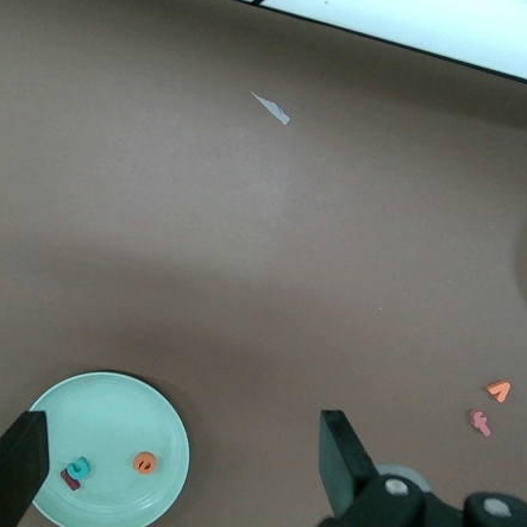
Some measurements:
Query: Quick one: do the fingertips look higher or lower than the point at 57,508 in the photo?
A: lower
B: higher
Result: B: higher
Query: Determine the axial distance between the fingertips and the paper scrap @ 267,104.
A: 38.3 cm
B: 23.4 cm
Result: A: 38.3 cm
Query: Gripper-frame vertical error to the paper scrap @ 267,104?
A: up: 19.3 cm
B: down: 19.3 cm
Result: A: up: 19.3 cm
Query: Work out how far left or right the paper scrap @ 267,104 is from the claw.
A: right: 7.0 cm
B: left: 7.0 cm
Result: A: right: 7.0 cm
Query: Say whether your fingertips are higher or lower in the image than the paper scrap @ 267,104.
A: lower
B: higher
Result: A: lower
